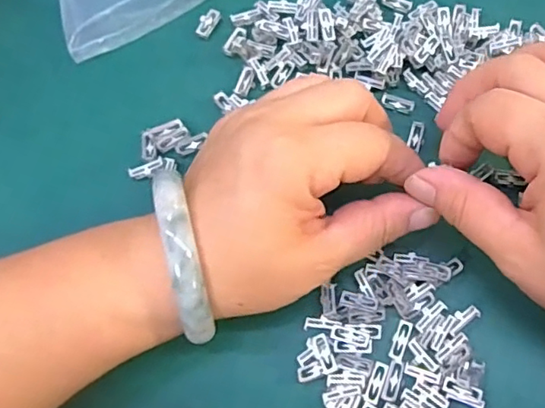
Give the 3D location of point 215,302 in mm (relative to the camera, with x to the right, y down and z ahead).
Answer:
(-18, 35, 211)

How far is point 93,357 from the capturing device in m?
0.221

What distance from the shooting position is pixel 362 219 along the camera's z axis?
212 millimetres

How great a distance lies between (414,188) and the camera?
213 mm

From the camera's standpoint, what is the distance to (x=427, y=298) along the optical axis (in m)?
0.238

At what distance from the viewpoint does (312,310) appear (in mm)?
247

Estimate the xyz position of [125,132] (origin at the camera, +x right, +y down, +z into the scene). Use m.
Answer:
(-0.069, -0.037, 0.296)

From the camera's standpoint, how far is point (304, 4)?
11.25 inches

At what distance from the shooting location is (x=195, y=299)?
0.205 meters

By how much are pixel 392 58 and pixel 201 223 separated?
0.133 m

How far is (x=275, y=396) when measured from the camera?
24.5 centimetres

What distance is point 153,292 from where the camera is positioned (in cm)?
21.3

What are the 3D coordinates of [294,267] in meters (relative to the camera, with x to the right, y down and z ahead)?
(0.010, 0.023, 0.209)
